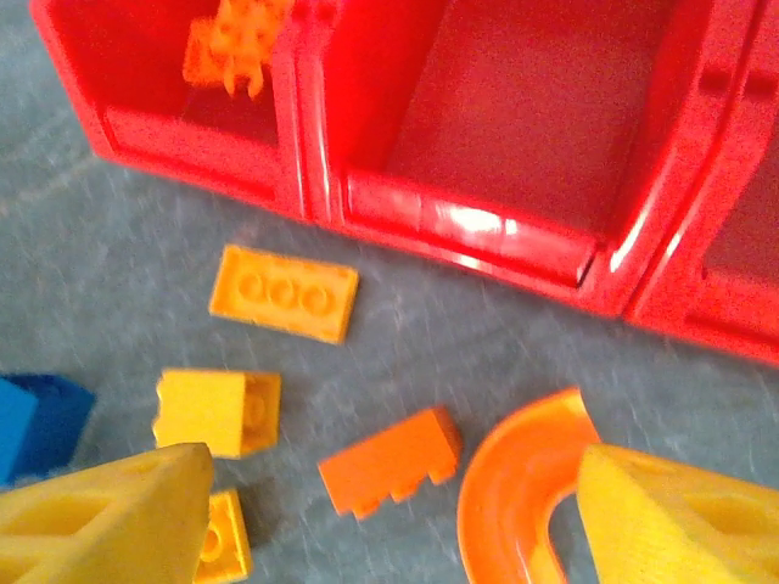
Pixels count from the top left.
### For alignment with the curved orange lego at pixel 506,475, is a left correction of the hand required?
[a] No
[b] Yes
a

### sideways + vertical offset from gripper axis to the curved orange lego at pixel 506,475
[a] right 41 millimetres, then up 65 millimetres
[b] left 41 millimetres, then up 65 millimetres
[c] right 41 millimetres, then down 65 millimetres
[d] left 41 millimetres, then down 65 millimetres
c

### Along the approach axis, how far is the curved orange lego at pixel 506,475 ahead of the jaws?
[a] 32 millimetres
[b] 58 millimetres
b

